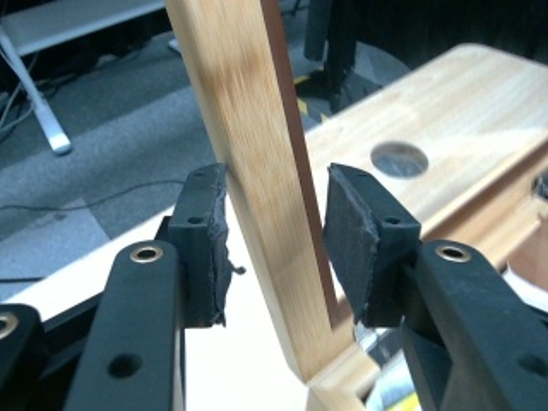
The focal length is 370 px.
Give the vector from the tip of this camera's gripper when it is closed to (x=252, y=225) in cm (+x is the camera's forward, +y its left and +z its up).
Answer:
(-0.1, 1.0, 0.1)

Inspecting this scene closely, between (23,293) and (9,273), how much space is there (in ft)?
3.278

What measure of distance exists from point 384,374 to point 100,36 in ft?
6.935

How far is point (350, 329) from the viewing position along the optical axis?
0.492 ft

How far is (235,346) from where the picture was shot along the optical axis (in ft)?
0.752

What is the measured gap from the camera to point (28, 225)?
3.807ft

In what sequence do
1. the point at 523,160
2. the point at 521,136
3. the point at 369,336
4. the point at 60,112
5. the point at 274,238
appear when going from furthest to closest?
the point at 60,112
the point at 521,136
the point at 523,160
the point at 369,336
the point at 274,238

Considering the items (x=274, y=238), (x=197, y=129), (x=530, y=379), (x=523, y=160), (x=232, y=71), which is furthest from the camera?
(x=197, y=129)

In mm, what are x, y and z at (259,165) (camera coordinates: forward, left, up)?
(98, 4, 11)

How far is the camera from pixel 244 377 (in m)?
0.217

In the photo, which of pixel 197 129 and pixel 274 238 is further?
pixel 197 129

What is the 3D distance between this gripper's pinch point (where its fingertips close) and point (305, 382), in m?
0.072

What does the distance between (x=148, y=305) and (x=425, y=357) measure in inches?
2.17

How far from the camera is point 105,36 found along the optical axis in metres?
1.835

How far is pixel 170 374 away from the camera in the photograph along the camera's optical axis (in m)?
0.048

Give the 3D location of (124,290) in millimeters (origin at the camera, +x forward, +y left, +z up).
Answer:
(62, 26, -14)

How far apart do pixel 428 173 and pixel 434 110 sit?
0.329 ft

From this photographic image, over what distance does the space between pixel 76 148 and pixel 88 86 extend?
478 millimetres

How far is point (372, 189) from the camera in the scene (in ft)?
0.317

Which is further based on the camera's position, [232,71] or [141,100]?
[141,100]

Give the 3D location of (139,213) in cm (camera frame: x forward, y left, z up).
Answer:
(118.7, 44.1, -2.5)

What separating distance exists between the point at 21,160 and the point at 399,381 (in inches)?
63.69

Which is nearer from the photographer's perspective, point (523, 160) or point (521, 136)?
point (523, 160)

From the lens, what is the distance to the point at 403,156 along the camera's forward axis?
34.5 centimetres

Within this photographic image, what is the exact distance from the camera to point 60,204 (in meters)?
1.219

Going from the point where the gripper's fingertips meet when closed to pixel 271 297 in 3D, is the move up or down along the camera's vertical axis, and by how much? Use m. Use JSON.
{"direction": "down", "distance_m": 0.025}

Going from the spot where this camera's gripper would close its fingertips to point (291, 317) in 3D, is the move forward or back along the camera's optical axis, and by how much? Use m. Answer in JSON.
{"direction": "forward", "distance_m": 0.018}
